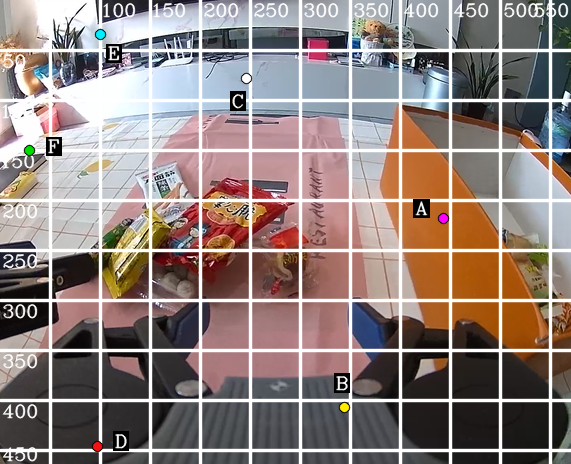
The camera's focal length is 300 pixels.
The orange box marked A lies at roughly 8.3 in from the camera.
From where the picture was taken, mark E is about 56.9 in away.
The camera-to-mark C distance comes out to 59.9 in.
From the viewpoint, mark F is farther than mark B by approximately 17.1 in.
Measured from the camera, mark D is 1.3 in away.
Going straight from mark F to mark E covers 66.6 in.
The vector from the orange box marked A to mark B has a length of 7.9 in.
